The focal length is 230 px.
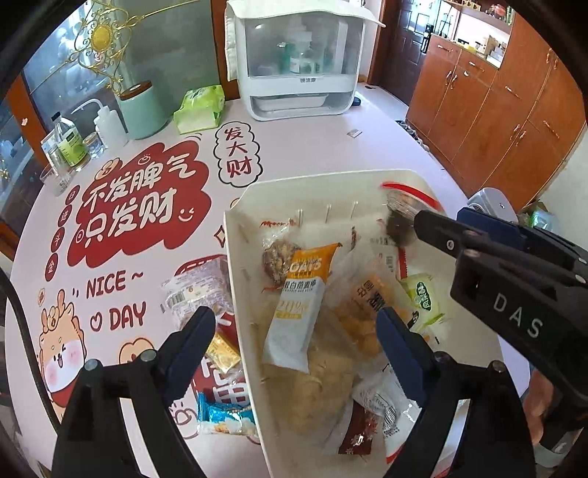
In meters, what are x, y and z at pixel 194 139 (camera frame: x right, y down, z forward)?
(-0.209, -0.234, 0.409)

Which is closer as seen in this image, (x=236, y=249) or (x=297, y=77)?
(x=236, y=249)

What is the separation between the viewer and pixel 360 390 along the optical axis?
0.184 meters

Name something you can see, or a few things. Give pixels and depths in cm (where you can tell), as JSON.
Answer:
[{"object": "oat bar", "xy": [294, 313], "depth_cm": 18.9}, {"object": "white bin", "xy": [239, 279]}, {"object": "loose packs", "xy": [224, 422], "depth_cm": 16.7}]

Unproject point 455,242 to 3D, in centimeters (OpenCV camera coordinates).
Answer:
(8.1, -0.3, 9.1)

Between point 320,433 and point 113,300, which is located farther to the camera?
point 113,300

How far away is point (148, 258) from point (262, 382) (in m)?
0.230

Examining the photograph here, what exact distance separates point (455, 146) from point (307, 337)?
192.3 cm

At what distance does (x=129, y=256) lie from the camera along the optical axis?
0.276 m

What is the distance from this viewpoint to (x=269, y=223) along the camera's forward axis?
272 millimetres

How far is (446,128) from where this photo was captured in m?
1.316

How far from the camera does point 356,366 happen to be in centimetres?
19.6

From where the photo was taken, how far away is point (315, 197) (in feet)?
0.848

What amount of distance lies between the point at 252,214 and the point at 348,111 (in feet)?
1.365

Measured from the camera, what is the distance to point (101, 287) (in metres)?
0.249

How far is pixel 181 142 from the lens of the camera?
15.95 inches

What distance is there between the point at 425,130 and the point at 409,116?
0.236 metres

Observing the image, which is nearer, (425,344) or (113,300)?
(425,344)
